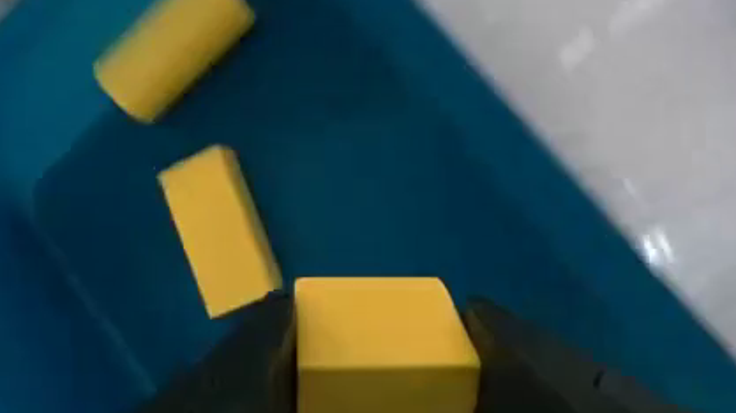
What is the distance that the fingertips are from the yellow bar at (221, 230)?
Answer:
14.0 centimeters
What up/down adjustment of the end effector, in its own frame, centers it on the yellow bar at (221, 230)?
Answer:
down: 3.0 centimeters
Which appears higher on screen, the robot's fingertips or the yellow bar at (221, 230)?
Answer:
the yellow bar at (221, 230)
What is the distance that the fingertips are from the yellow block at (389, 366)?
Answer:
2.2 centimeters
